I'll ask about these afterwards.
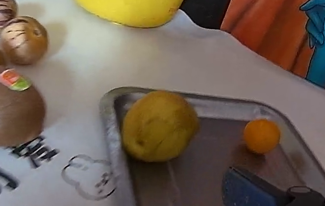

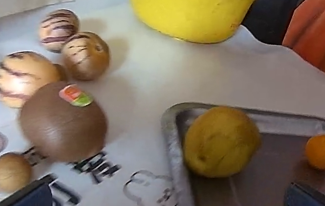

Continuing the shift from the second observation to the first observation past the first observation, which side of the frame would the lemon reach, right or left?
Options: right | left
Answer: left
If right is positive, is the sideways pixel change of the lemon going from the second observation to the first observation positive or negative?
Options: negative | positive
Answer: negative
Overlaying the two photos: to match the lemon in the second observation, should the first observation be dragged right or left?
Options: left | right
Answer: right
